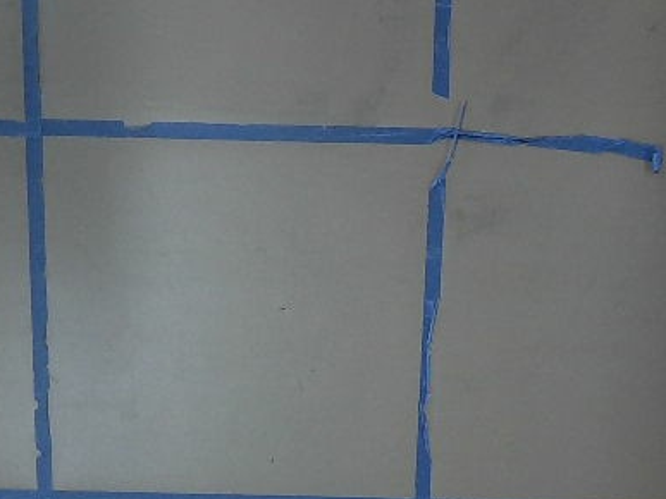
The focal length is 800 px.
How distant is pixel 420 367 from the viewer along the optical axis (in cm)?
50.3

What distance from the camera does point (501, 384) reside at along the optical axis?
503 mm

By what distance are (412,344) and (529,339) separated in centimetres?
7.3

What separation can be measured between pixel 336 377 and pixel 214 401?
0.260ft

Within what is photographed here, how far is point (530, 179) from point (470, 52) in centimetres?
8.5

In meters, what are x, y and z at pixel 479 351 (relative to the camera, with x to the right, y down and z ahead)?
(0.092, 0.064, 0.500)

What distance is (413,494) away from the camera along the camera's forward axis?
0.518m

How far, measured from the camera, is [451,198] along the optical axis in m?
0.484

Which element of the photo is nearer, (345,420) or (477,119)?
(477,119)

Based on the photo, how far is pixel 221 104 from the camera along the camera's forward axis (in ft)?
1.573

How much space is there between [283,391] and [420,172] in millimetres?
163

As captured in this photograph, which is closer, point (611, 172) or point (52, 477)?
point (611, 172)

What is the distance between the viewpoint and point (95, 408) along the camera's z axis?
1.695ft

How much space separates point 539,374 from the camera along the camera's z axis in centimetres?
50.1

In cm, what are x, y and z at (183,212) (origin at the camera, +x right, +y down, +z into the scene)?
(-9.1, -2.3, 49.2)

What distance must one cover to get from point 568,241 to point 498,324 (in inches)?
2.64

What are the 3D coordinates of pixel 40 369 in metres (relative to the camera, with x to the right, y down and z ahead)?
(-0.184, 0.075, 0.514)

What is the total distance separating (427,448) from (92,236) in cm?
24.9

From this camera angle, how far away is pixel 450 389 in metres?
0.505

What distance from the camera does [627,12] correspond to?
46.0 centimetres
